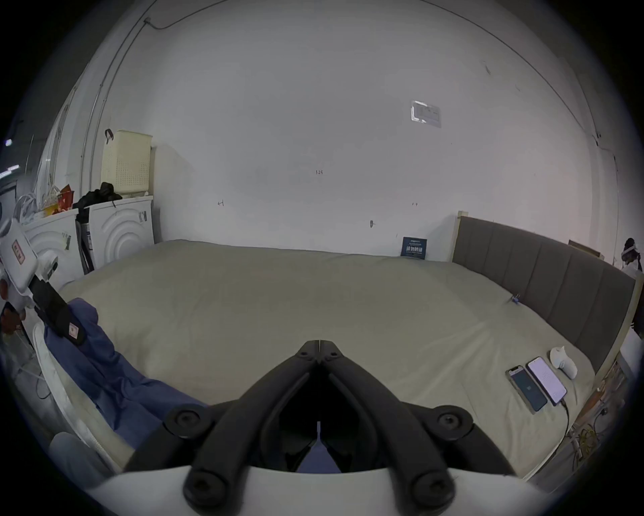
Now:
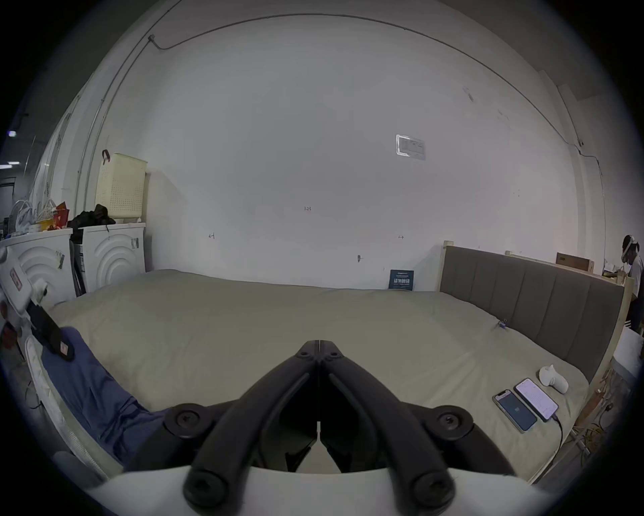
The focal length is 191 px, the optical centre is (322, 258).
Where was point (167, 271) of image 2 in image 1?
[176, 242]
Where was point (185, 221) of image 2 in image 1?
[193, 190]
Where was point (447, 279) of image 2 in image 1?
[460, 249]
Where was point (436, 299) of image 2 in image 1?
[449, 270]
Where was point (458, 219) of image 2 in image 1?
[473, 191]
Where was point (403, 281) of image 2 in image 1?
[415, 249]
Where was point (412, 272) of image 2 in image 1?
[425, 241]
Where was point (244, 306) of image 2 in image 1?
[254, 270]
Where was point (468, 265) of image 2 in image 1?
[482, 236]
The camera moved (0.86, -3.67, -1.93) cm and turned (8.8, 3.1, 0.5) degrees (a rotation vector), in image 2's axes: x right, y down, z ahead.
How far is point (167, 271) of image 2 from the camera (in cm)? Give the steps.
In image 1: (176, 242)
Lens distortion: too large to triangulate
Depth by eye ≈ 107.3 cm
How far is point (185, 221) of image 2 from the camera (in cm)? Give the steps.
In image 1: (193, 190)
Lens distortion: too large to triangulate
Depth by eye ≈ 111.8 cm
